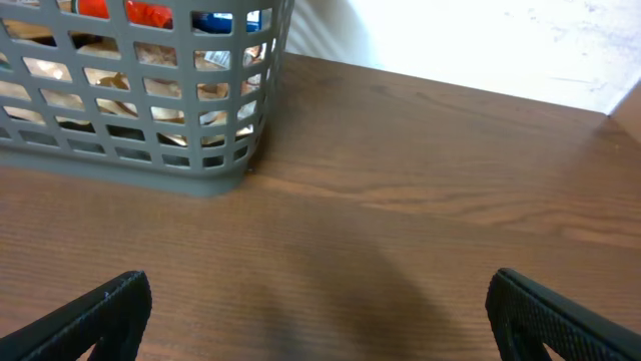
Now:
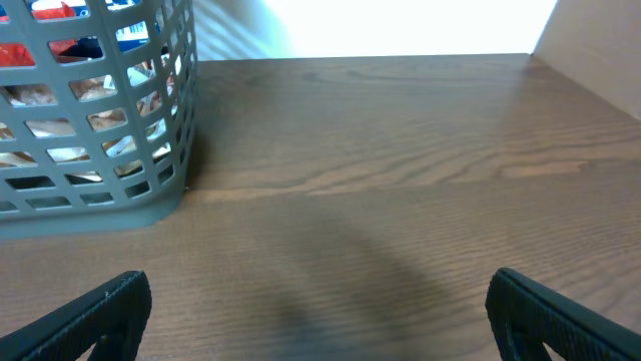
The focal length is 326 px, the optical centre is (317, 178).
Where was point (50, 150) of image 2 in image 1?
[153, 108]
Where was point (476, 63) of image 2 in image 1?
[548, 112]
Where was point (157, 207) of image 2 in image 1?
[222, 181]
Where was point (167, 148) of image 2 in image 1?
[250, 130]
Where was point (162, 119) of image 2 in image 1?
[254, 102]
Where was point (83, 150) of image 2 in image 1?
[181, 115]
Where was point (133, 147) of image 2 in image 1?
[223, 122]
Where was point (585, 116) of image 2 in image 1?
out of view
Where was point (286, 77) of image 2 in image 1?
[356, 84]
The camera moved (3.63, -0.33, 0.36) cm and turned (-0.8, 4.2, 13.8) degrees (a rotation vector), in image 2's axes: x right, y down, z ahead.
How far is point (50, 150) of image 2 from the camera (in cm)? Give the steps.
Match in image 1: (153, 108)
Lens distortion: small
With the camera's turn undone = (153, 108) rotated by (0.8, -4.2, -13.8) degrees = (108, 146)
Shift in x = 108 - 50 = 58 px
Pixels from centre = 108 - 317 = -209 px
Depth = (focal length · move right - pixels from centre · move ahead) / shift = (326 · 3.63 - (-209) · 0.36) / 58 = (1183.38 - (-75.24)) / 58 = 1258.62 / 58 = 21.7 cm
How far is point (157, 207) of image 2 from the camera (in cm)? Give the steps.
Match in image 1: (222, 181)
Lens distortion: small
With the camera's turn undone = (222, 181) rotated by (0.8, -4.2, -13.8) degrees = (199, 203)
Shift in x = 199 - 157 = 42 px
Pixels from centre = 199 - 317 = -118 px
Depth = (focal length · move right - pixels from centre · move ahead) / shift = (326 · 3.63 - (-118) · 0.36) / 42 = (1183.38 - (-42.48)) / 42 = 1225.86 / 42 = 29.2 cm
